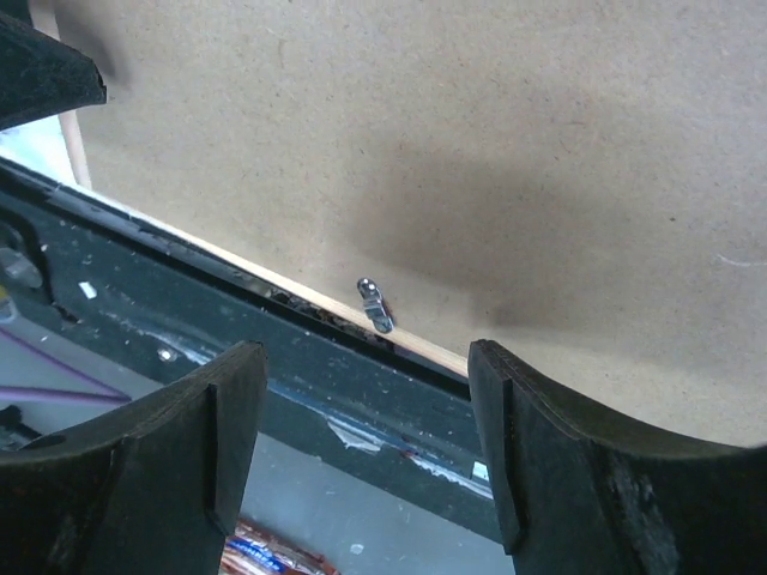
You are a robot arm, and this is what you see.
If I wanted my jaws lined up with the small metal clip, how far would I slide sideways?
2 millimetres right.

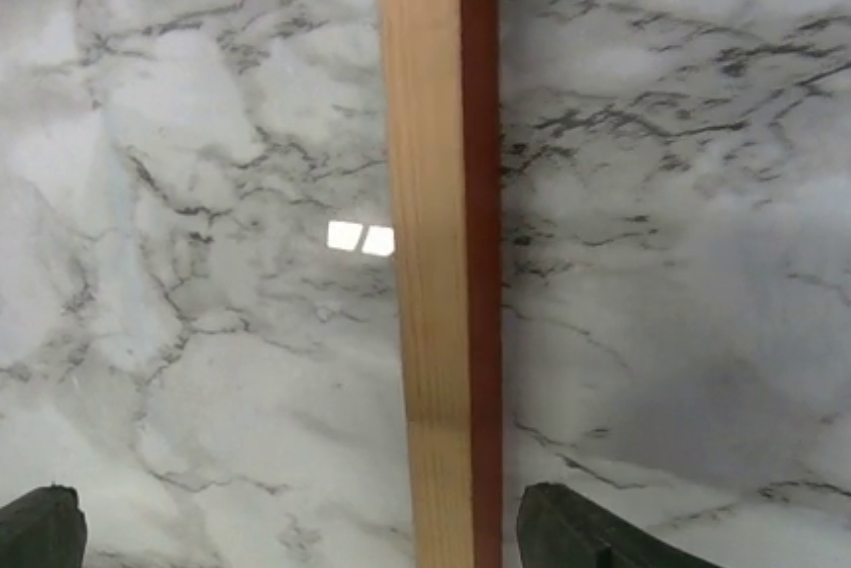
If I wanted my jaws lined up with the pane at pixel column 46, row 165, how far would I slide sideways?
70 millimetres left.

